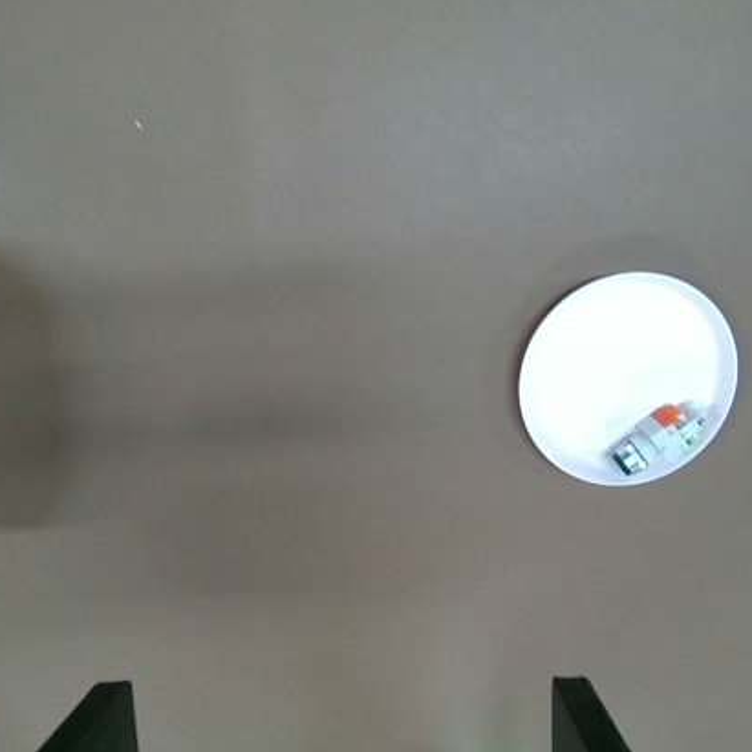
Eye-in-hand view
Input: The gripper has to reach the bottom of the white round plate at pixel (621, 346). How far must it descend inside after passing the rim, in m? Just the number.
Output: 0.012
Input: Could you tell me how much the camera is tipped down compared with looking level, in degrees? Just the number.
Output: 76
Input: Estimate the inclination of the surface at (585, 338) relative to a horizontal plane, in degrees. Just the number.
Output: 2
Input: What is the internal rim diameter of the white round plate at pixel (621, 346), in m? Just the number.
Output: 0.174
